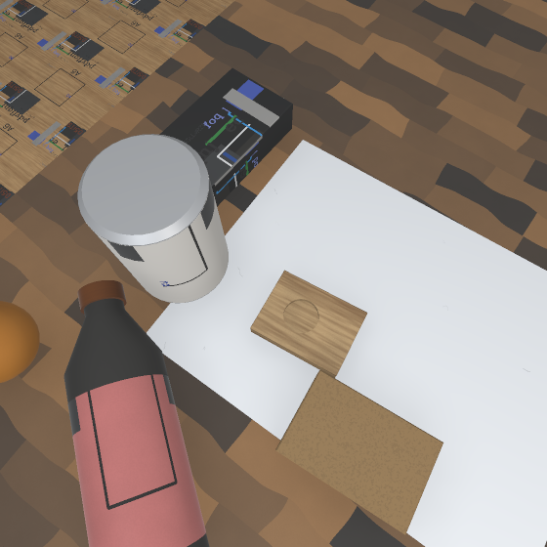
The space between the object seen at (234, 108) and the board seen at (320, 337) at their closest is 8.3 centimetres.
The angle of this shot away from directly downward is 22 degrees.
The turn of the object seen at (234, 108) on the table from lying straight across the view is 52 degrees.
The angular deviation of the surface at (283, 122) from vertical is 0 degrees.
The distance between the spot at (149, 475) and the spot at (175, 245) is 12.6 centimetres.
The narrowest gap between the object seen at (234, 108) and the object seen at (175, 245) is 0.4 centimetres.
